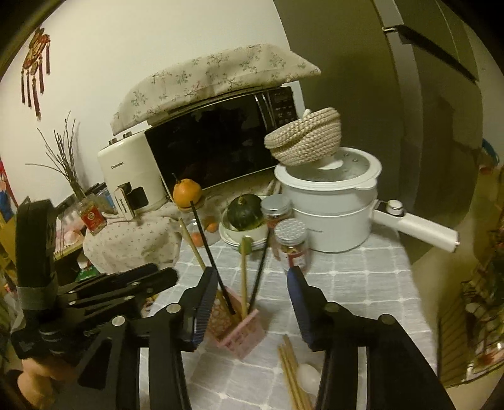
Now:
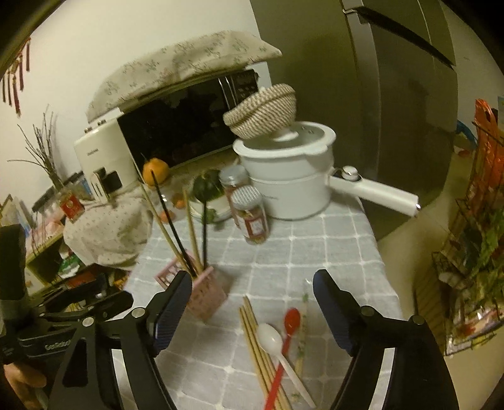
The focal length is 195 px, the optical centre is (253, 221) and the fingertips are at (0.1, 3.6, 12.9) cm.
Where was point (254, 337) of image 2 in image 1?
[294, 377]
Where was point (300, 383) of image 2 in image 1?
out of view
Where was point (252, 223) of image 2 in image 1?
[295, 258]
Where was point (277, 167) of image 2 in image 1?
[324, 200]
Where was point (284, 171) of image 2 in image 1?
[331, 204]
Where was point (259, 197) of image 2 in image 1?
[305, 233]
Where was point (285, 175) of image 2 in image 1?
[332, 209]
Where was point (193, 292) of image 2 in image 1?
[235, 334]
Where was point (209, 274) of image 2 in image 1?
[253, 317]
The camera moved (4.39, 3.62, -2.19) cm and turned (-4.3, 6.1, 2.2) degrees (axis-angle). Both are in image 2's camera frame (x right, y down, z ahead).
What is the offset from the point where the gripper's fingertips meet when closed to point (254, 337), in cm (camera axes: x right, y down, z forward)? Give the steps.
Same point in image 1: (294, 377)
Lens distortion: too large to triangulate
Depth by eye ≈ 26.9 cm
Right of the camera ≈ 0.2 cm
Down from the camera ≈ 18.4 cm
From the fingertips = (right, down, depth) - fingertips = (0.2, 18.4, 26.9) - (0.1, 3.6, 12.9) = (0.1, 14.8, 14.0) cm
Between the fingers? no
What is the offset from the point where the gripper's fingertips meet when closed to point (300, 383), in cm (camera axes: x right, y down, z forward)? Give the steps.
Same point in image 1: out of view, so can't triangulate
Depth by eye ≈ 19.4 cm
Right of the camera ≈ 6.6 cm
Down from the camera ≈ 22.4 cm
From the fingertips = (right, down, depth) - fingertips = (6.6, 22.4, 19.4) - (0.1, 3.6, 12.9) = (6.5, 18.8, 6.5) cm
Between the fingers? no
